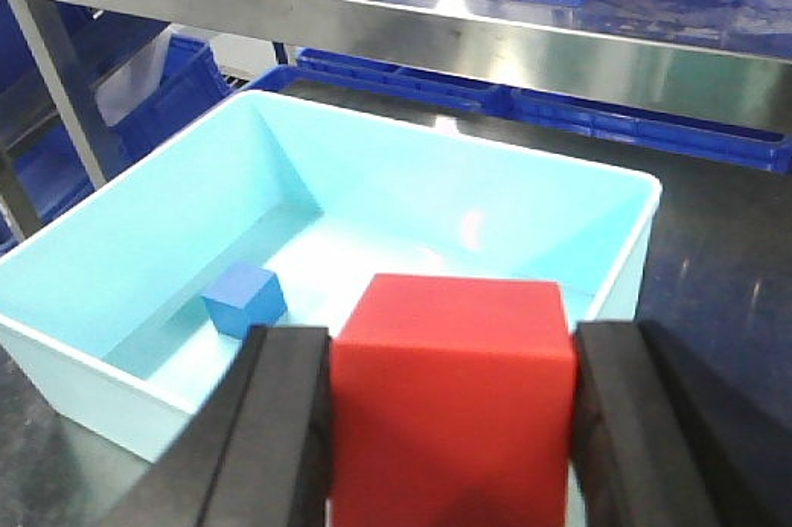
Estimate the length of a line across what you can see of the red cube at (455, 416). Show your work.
Actual size ≈ 3.2 cm
Endpoints: (335, 416), (570, 416)
Apparent size = 570 - 335 = 235 px
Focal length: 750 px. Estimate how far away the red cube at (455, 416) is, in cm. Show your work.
Distance from the camera = focal length · actual size / apparent size = 750 · 3.2 / 235 = 10.2 cm
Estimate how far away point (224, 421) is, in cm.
8.8
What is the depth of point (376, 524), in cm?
10.9
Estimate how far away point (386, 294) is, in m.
0.122
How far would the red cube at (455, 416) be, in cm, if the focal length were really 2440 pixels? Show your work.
Distance from the camera = focal length · actual size / apparent size = 2440 · 3.2 / 235 = 33.2 cm
